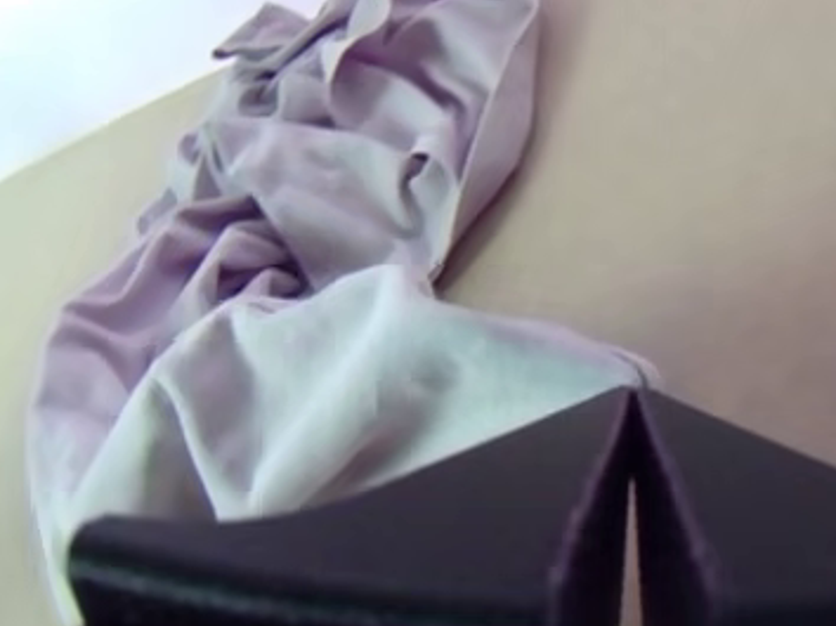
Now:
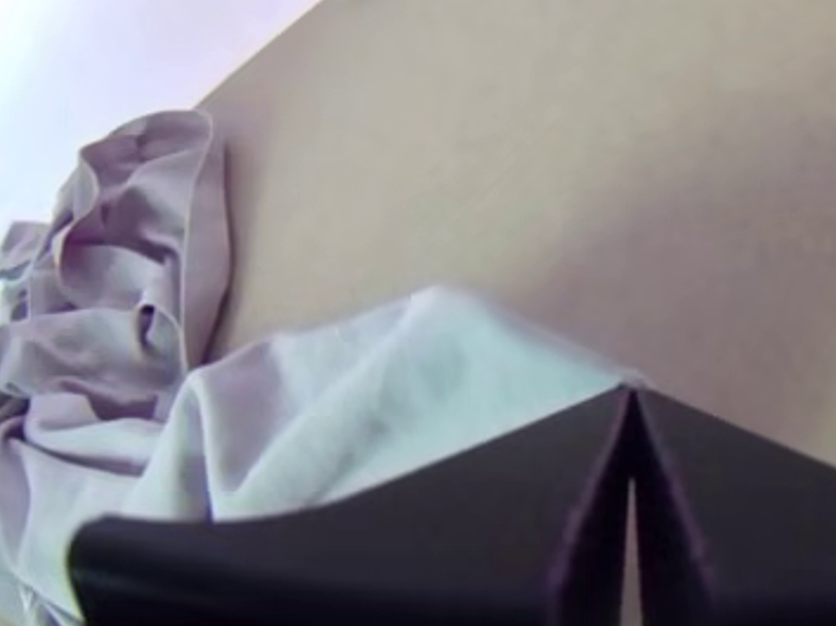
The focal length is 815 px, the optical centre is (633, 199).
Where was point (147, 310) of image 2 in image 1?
[420, 157]
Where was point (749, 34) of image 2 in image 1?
out of view
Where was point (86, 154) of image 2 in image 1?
out of view
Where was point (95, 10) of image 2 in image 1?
out of view
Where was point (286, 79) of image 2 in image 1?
out of view
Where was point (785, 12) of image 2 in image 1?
out of view
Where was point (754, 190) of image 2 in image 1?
out of view
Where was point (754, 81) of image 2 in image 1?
out of view
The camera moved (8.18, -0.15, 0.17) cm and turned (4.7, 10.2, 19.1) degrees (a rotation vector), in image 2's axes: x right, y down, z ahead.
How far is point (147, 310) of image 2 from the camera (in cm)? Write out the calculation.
Match in image 1: (420, 157)
Lens distortion: too large to triangulate
Estimated depth ≈ 35.6 cm
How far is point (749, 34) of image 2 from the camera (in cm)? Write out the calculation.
Match in image 1: out of view, so can't triangulate
Estimated depth ≈ 28.5 cm
